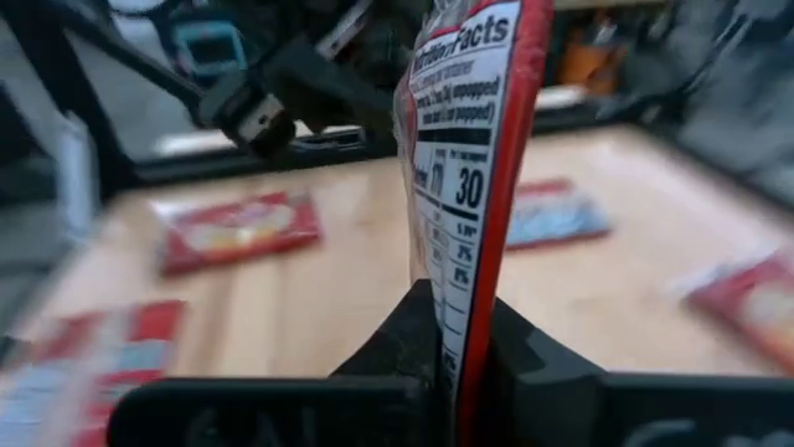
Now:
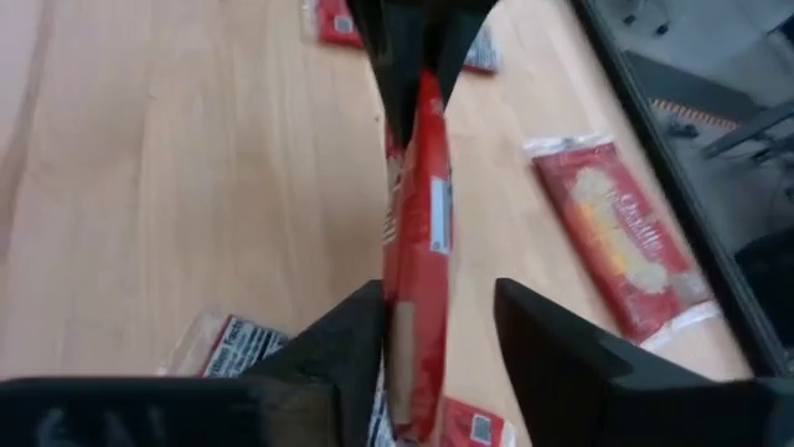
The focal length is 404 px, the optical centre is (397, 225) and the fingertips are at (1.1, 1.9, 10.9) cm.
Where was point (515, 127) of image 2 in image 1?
[651, 273]
